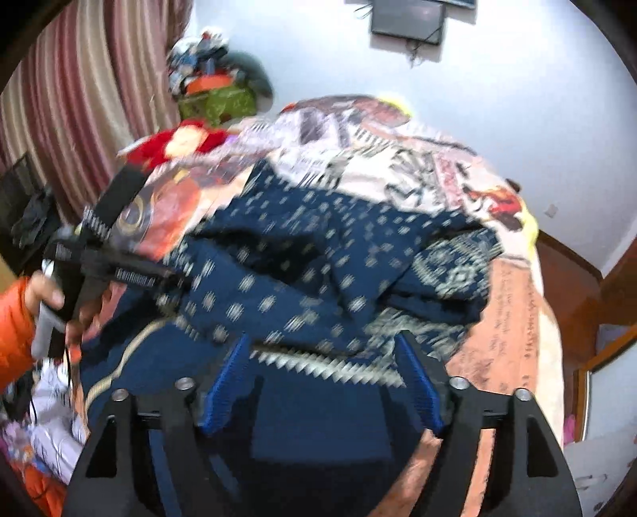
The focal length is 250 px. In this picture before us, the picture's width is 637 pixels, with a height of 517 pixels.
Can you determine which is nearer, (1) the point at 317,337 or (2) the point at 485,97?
(1) the point at 317,337

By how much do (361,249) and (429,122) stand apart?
1.423 metres

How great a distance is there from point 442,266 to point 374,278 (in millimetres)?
98

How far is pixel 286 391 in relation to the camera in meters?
0.143

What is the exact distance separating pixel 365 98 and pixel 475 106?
843 millimetres

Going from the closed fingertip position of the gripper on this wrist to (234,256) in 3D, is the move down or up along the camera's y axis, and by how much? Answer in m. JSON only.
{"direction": "up", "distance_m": 0.048}

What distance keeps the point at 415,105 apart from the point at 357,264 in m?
1.445

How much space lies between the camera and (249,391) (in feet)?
0.462

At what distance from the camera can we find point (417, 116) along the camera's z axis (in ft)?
3.927

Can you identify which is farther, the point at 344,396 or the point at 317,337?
the point at 317,337

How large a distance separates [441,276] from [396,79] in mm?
1431

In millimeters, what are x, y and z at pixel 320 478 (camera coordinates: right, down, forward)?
(0, 119, 100)

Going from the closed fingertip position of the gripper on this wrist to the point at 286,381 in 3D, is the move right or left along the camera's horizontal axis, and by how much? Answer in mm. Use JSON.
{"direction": "left", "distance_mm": 24}

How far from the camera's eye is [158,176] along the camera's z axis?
1.353 ft

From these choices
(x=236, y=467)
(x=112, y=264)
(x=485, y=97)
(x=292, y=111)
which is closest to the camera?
(x=236, y=467)

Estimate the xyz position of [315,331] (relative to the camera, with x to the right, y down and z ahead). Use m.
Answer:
(-0.004, 0.045, 0.172)

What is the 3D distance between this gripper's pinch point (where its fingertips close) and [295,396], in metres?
0.050

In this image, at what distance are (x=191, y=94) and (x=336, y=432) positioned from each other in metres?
1.841

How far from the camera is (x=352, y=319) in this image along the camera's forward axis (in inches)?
7.47

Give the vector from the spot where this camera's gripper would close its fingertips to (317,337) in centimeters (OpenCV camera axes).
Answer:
(-0.3, 1.3, 4.0)

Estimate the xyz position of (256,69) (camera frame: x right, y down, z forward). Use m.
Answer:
(-0.432, -1.340, 1.204)

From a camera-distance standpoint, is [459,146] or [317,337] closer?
[317,337]

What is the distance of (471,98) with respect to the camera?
0.935 meters

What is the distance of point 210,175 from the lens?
46.2 cm

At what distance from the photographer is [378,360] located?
0.173 metres

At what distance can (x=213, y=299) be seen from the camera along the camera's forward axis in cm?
17.9

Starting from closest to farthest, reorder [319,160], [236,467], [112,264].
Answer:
[236,467] → [112,264] → [319,160]
